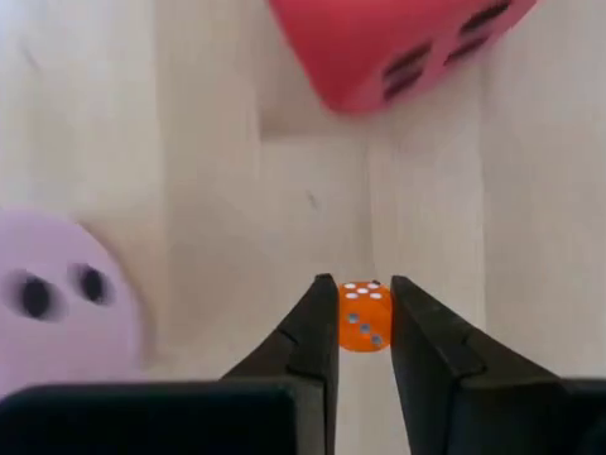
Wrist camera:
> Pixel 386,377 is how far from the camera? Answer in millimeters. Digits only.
181
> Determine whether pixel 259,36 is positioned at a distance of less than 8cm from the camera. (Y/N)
N
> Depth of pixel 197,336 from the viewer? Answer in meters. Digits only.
0.196
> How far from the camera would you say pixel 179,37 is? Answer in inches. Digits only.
7.5
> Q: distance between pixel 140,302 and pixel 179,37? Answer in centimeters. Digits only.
12.6
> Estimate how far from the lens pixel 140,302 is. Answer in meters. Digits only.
0.201
